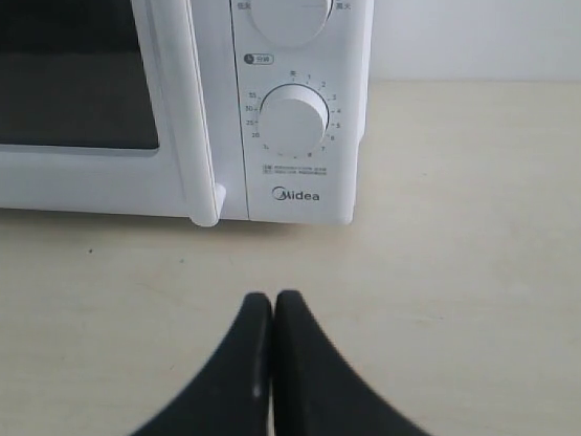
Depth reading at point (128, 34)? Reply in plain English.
The camera is 30.0 cm from point (128, 34).

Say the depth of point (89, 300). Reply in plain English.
About 37.0 cm.

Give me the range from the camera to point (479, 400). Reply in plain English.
It's roughly 30.1 cm from the lens.

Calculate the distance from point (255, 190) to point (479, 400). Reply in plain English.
Best guess: 20.0 cm.

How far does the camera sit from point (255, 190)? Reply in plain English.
The depth is 38.7 cm.

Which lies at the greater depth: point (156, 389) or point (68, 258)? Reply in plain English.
I'd go with point (68, 258).

